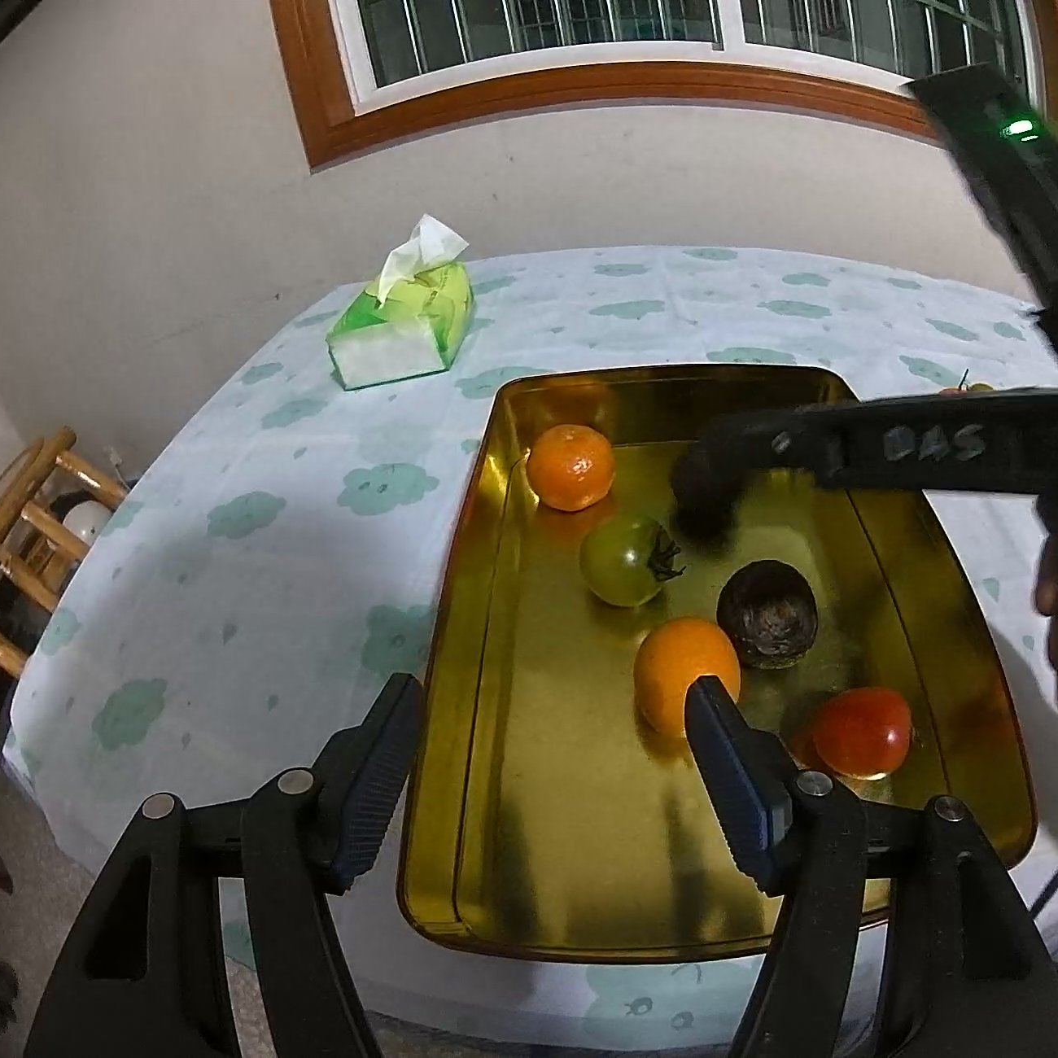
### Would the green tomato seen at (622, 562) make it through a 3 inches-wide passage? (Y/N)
Y

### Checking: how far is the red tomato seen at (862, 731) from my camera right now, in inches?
5.0

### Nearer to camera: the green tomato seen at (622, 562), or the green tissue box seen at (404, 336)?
green tomato

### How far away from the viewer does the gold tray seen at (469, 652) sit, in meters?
0.172

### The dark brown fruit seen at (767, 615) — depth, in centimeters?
16.2

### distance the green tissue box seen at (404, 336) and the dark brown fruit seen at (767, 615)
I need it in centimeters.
31.7

